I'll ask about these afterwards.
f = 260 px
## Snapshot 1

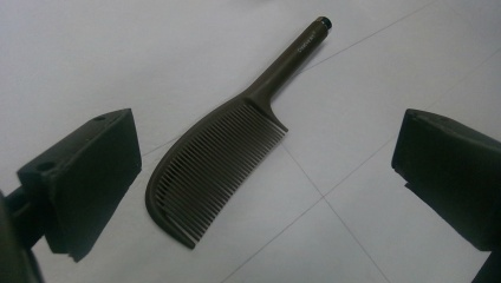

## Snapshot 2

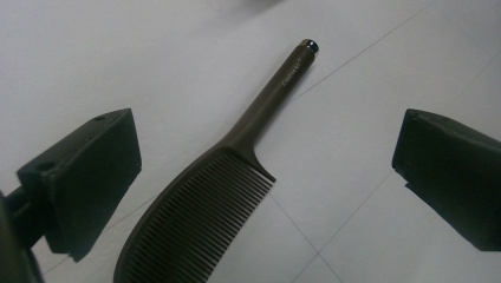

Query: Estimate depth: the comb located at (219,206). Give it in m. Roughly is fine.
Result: 0.16 m.
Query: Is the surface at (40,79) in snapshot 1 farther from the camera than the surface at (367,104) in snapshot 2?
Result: No.
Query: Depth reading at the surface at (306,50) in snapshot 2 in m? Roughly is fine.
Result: 0.20 m.
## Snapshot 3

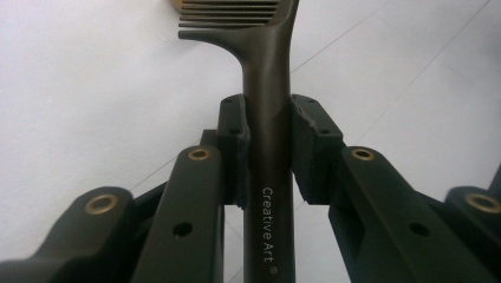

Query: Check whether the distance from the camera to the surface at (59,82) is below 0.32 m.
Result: Yes.
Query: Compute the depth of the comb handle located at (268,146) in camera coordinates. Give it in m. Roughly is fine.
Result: 0.10 m.
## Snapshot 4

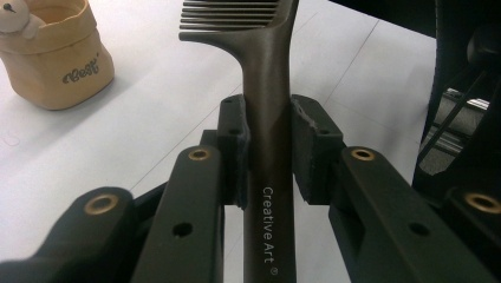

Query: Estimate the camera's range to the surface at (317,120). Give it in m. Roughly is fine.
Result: 0.09 m.
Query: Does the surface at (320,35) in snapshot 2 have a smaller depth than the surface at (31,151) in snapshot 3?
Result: No.
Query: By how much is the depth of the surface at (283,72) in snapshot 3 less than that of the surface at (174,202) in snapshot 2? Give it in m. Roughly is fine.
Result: 0.05 m.
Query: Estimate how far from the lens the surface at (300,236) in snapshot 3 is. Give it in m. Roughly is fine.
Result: 0.19 m.
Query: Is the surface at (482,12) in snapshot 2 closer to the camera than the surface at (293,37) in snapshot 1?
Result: No.
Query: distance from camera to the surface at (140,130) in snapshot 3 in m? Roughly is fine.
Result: 0.21 m.
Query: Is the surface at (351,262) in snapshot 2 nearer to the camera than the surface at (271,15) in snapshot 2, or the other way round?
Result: The surface at (351,262) in snapshot 2.
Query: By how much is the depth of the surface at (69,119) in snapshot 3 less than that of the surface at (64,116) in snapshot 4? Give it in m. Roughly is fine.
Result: 0.03 m.
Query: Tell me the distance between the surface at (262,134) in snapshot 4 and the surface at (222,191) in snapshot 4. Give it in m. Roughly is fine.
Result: 0.03 m.
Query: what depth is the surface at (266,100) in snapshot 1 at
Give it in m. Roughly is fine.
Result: 0.19 m.
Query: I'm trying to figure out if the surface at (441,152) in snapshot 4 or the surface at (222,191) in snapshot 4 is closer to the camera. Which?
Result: The surface at (222,191) in snapshot 4.
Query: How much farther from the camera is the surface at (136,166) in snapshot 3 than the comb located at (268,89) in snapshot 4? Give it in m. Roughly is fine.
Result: 0.10 m.
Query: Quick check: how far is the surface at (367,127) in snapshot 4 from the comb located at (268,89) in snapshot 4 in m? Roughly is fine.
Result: 0.22 m.
